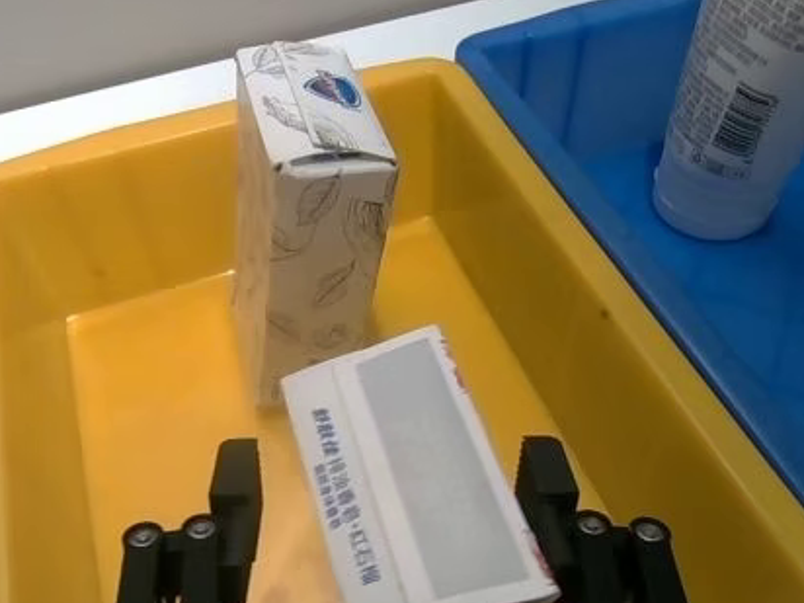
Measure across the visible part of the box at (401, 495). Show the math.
Physical span ~ 3.6 cm
Endpoints: (320, 524), (497, 462)
Span in pixels = sqrt((497 - 320)**2 + (524 - 462)**2) = 188 px
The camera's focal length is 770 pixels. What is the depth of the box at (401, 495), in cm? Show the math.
Distance = focal length * physical span / span in pixels = 770 * 3.6 / 188 = 14.7 cm
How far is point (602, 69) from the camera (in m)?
0.310
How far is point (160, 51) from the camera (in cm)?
39.3
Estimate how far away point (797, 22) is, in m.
0.232
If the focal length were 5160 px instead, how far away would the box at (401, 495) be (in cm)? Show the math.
Distance = focal length * physical span / span in pixels = 5160 * 3.6 / 188 = 98.8 cm
